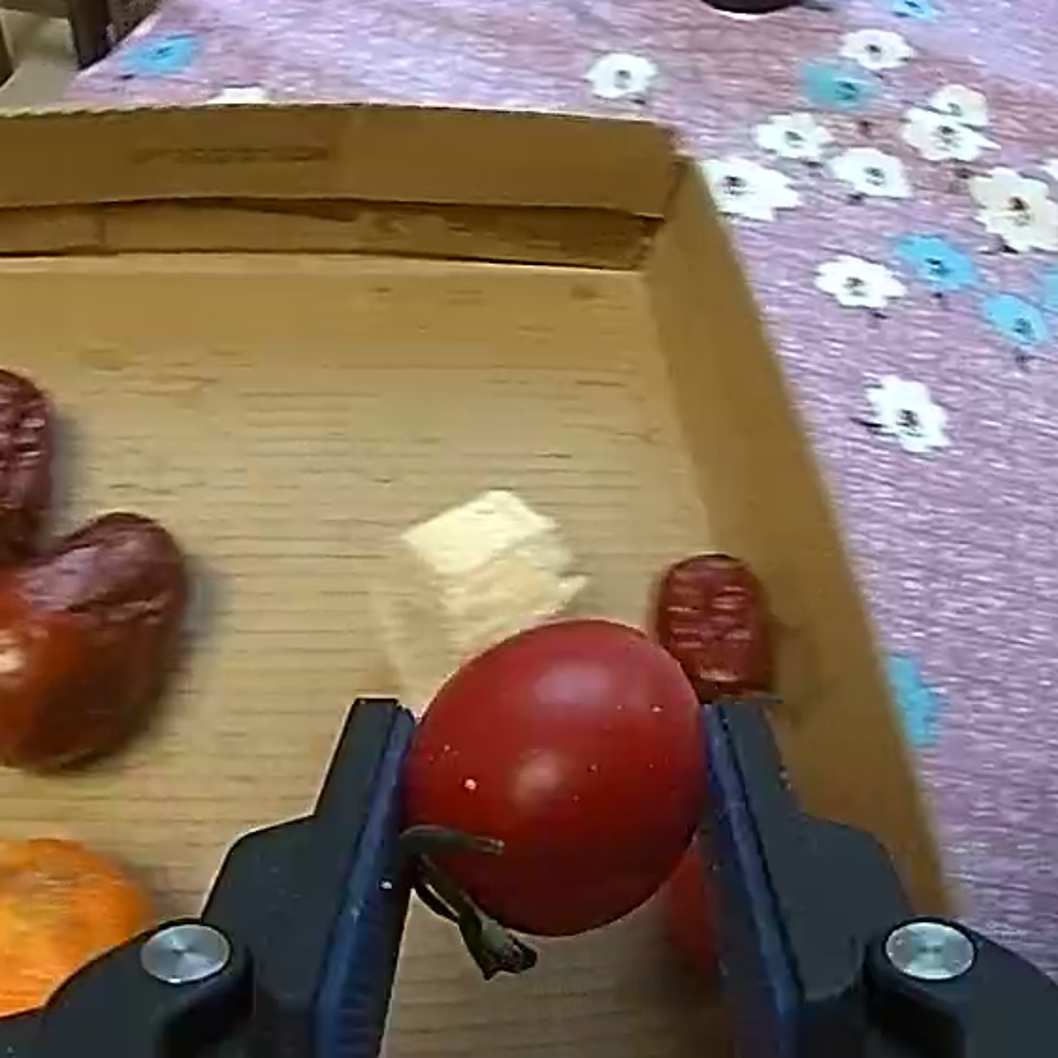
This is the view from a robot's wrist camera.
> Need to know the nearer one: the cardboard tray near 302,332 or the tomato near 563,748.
Looks like the tomato.
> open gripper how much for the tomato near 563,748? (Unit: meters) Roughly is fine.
Best guess: 0.03 meters.
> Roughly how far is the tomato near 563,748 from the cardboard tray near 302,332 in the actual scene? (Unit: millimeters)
Close to 158 millimeters.
